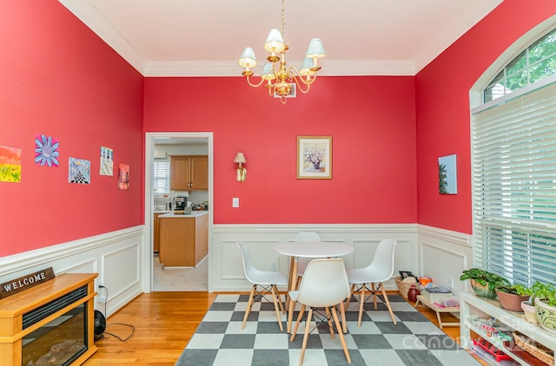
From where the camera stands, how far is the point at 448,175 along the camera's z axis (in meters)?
3.10

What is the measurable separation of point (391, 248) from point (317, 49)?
210 centimetres

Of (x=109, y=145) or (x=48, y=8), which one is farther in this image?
(x=109, y=145)

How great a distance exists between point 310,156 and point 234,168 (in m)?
1.03

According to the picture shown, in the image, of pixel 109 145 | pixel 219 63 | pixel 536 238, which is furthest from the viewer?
pixel 219 63

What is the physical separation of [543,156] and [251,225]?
296 centimetres

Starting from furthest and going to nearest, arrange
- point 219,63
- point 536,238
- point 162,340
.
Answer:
point 219,63
point 162,340
point 536,238

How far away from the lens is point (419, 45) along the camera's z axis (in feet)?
11.1

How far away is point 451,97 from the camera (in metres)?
3.07

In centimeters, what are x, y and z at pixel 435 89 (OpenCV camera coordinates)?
(186, -110, 336)

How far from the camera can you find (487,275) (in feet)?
7.63

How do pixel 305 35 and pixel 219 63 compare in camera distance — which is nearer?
pixel 305 35

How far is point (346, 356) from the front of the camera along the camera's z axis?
2.19 metres

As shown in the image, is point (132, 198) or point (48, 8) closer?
point (48, 8)

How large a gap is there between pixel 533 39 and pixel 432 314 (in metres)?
2.67

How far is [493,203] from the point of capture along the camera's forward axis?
8.27 ft

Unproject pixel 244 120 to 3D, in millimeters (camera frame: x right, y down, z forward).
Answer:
(-451, -837, 3846)

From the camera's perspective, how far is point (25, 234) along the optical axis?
202 centimetres

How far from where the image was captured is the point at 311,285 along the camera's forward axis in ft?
6.98

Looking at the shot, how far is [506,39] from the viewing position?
2342 mm

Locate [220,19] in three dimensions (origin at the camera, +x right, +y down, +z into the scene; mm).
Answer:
(-577, -1634, 2848)

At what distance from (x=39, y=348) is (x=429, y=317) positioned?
3325 millimetres

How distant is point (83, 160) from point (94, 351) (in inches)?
64.7
